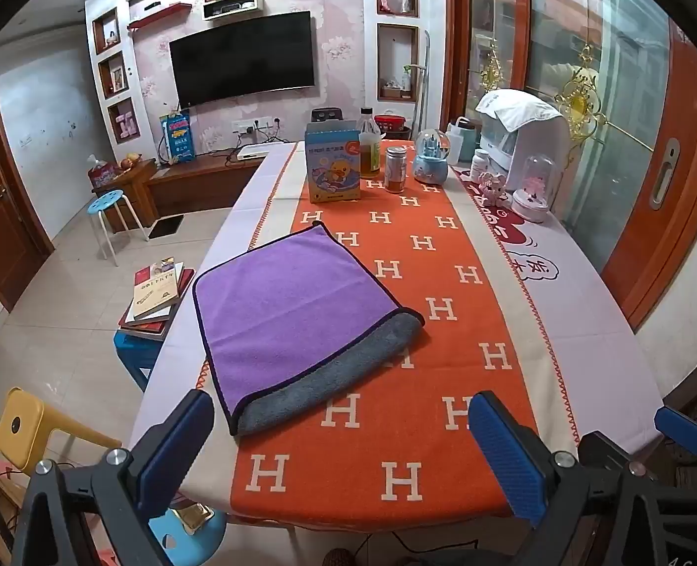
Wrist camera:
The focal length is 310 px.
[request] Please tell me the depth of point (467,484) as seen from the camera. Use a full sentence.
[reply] In camera coordinates, point (467,484) has a depth of 10.6 inches.
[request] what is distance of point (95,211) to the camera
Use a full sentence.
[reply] Measured from the camera, point (95,211) is 59.6 inches away.
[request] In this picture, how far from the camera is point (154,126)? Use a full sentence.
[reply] In camera coordinates, point (154,126) has a depth of 77.9 inches.
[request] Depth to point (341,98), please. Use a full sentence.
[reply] Point (341,98) has a depth from the camera of 79.8 inches.
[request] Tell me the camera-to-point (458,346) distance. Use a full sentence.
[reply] The camera is separated from point (458,346) by 16.2 inches.
